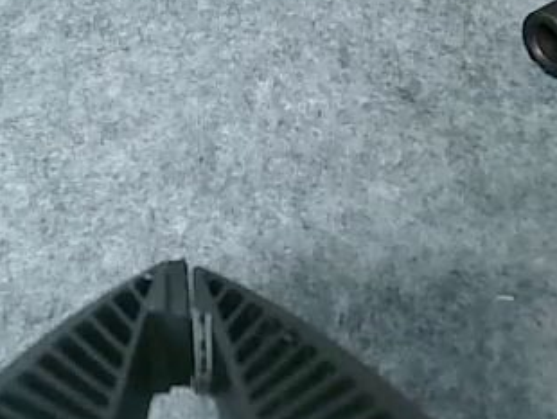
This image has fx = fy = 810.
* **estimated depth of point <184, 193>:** 19.6 cm
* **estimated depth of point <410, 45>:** 21.2 cm
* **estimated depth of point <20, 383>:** 10.1 cm
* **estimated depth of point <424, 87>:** 20.7 cm
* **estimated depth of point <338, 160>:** 19.9 cm
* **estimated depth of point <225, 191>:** 19.6 cm
